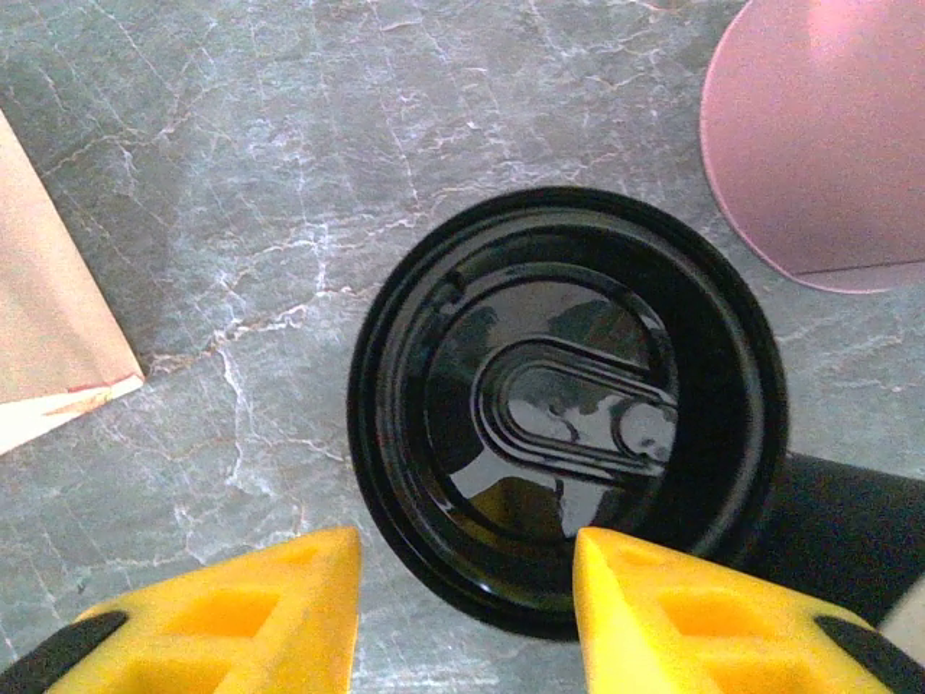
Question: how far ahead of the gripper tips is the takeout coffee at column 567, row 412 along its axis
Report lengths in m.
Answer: About 0.041 m.

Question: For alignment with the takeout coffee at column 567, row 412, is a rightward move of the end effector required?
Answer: yep

